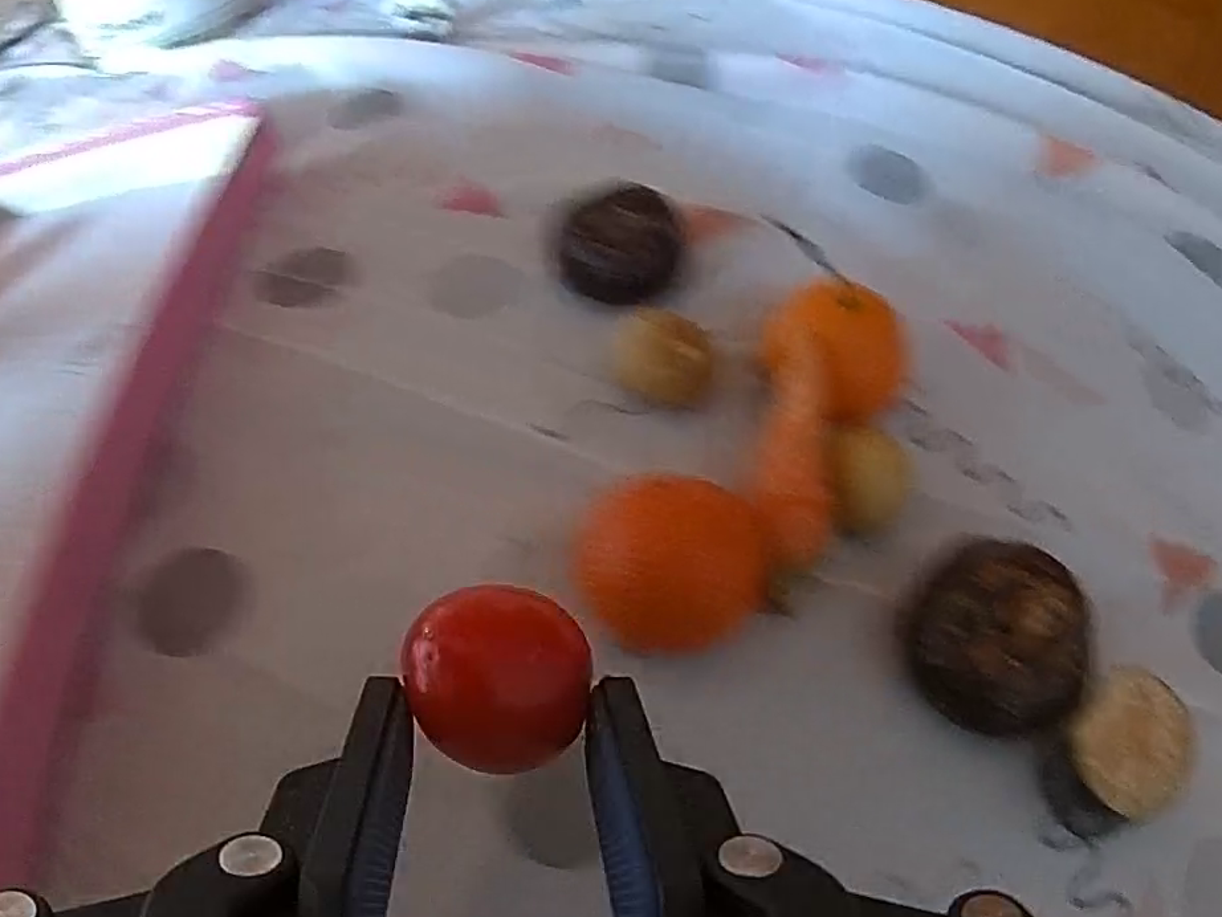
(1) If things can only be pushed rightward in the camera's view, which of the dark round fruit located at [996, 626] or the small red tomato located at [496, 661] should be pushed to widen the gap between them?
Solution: The dark round fruit
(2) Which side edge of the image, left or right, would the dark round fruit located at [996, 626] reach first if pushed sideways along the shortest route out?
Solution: Right
